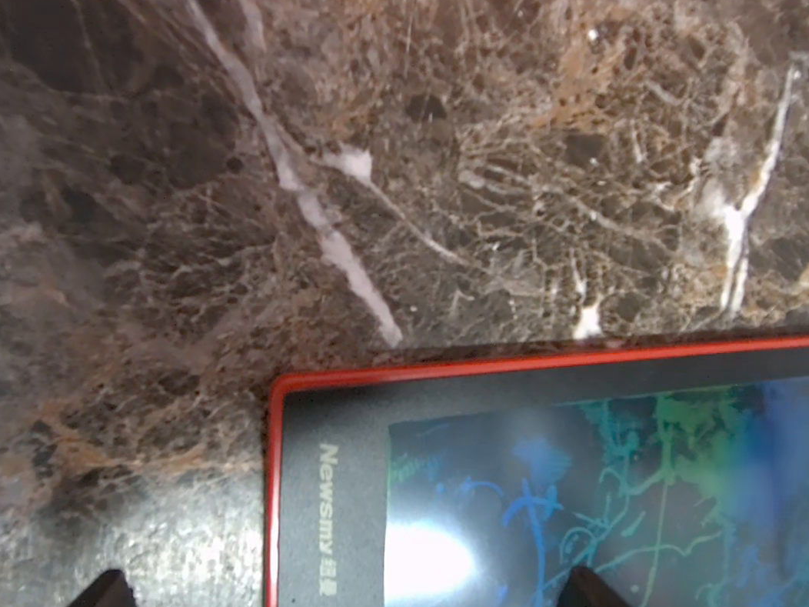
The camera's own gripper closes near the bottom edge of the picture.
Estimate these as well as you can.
**Can you confirm the tablet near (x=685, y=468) lies to the right of the end effector?
1) No
2) Yes**
2)

**How far from the camera would you say the tablet is?
1) 13 inches
2) 6 inches**
2)

